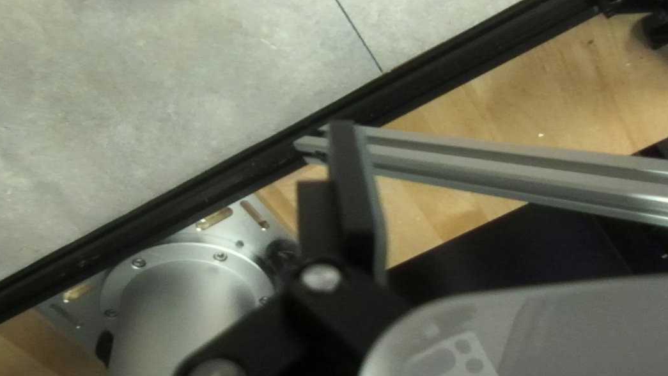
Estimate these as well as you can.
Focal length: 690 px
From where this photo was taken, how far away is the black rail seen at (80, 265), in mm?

Depth: 455 millimeters.

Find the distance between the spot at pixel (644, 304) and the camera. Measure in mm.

The camera is 82 millimeters from the spot at pixel (644, 304).

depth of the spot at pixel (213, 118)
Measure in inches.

About 16.1 inches.

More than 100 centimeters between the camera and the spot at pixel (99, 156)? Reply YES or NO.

NO

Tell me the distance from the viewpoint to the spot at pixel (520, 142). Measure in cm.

Depth: 44.7 centimeters.

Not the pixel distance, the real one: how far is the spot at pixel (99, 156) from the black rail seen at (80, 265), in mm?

Best guess: 83 millimeters.

